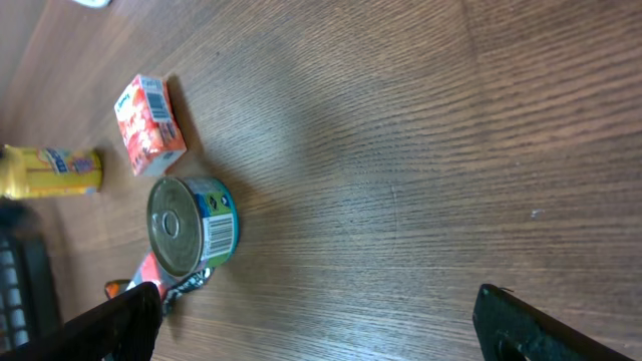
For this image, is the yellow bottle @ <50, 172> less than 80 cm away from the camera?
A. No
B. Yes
B.

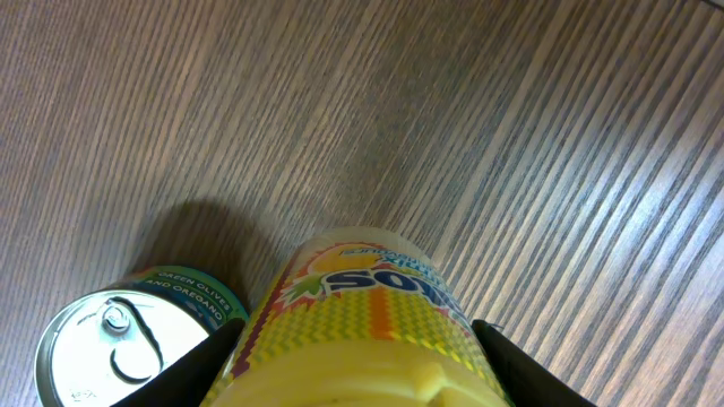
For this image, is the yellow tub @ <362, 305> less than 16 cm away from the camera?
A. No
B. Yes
B.

